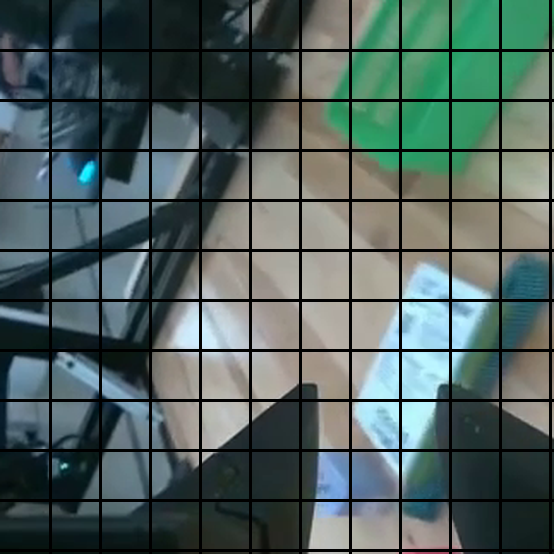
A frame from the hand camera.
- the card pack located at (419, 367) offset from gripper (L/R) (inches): right 1.7
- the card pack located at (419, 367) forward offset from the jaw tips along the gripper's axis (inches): 8.0
